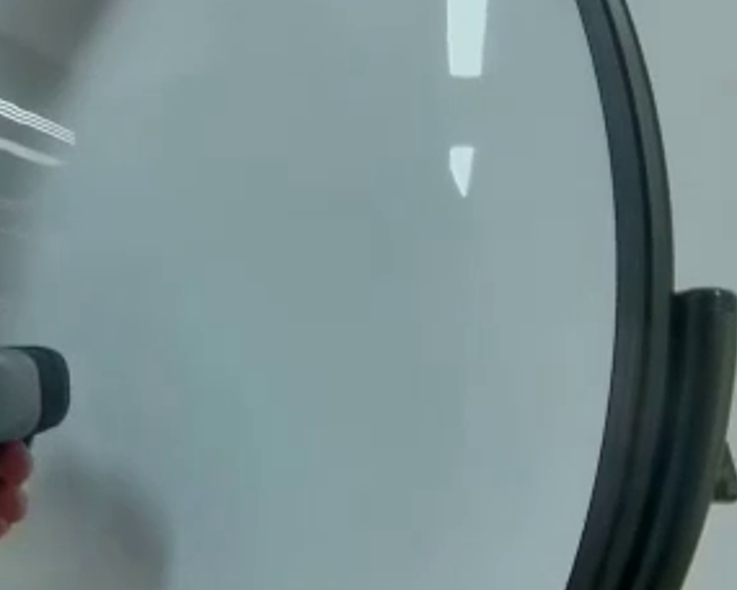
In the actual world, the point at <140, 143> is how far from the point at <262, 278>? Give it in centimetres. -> 10.3
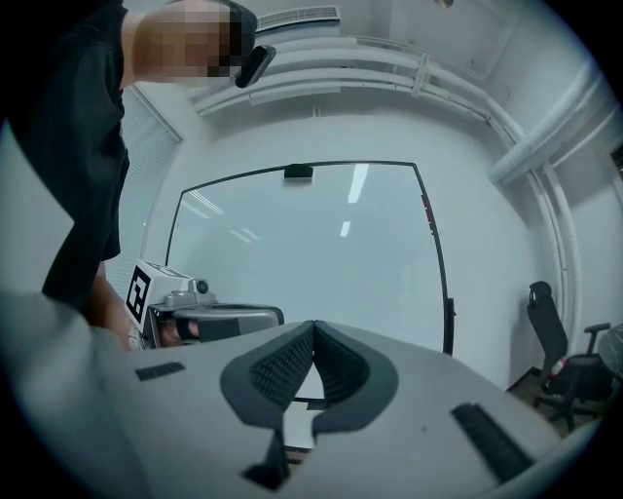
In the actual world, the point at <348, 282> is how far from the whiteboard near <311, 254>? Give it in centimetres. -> 15.3
